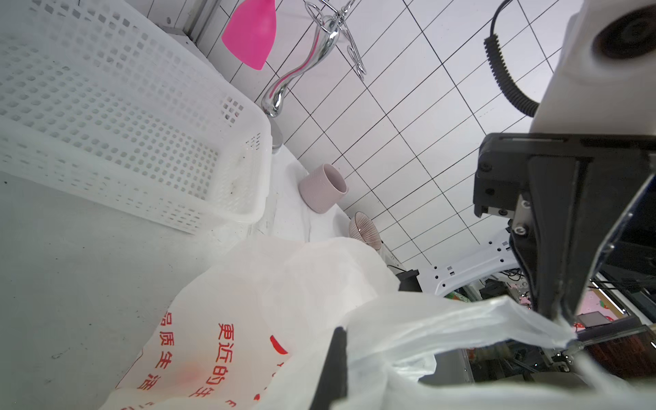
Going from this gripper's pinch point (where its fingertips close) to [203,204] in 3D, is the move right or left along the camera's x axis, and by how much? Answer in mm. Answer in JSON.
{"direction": "left", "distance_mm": 149}

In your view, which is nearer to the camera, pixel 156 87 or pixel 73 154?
pixel 73 154

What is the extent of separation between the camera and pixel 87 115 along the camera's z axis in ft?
0.978

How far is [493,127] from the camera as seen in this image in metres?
0.591

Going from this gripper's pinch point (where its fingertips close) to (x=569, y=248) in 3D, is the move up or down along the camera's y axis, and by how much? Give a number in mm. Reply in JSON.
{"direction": "up", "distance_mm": 32}

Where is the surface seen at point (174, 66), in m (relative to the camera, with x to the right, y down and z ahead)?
(-0.258, -0.205, 0.360)

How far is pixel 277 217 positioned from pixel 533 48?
653 mm

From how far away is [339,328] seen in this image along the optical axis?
0.301 ft

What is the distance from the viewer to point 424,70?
0.562 m

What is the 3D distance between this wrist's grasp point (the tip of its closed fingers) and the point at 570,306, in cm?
9.8

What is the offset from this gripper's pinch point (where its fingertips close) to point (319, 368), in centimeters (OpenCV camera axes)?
(-0.9, 1.3, 0.1)

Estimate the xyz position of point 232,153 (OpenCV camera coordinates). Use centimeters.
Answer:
(-20.1, -9.3, 43.1)

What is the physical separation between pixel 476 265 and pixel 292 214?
0.383 meters

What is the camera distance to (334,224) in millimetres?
641

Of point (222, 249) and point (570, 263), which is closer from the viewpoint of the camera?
point (570, 263)

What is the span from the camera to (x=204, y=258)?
31.8cm

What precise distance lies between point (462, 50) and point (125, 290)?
2.358ft

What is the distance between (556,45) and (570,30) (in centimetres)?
59.8

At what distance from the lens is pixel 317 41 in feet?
1.491

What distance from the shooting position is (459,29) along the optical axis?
51.5 cm

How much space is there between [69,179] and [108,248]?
0.072 meters

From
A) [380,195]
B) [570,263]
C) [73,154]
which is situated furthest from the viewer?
[380,195]

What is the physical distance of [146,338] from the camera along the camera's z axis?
9.24 inches

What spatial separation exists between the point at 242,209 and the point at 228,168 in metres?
0.136

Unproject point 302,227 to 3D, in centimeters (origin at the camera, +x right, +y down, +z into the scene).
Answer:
(-8.3, 4.6, 52.7)

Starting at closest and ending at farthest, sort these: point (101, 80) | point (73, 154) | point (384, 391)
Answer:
point (384, 391)
point (73, 154)
point (101, 80)

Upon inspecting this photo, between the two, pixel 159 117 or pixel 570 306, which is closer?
pixel 570 306
